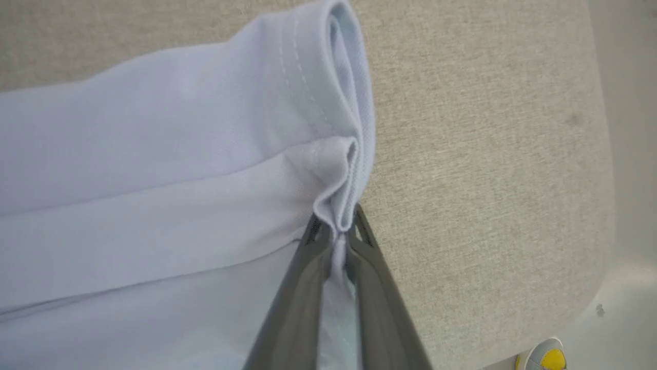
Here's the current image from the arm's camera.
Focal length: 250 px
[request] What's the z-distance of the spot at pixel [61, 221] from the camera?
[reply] ~10.6 cm
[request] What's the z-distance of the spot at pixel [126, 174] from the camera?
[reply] ~10.7 cm
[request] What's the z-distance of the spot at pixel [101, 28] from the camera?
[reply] ~10.4 cm
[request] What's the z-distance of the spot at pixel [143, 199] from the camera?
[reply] ~10.9 cm
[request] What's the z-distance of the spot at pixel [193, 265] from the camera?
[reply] ~11.5 cm
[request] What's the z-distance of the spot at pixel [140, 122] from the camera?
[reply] ~10.4 cm
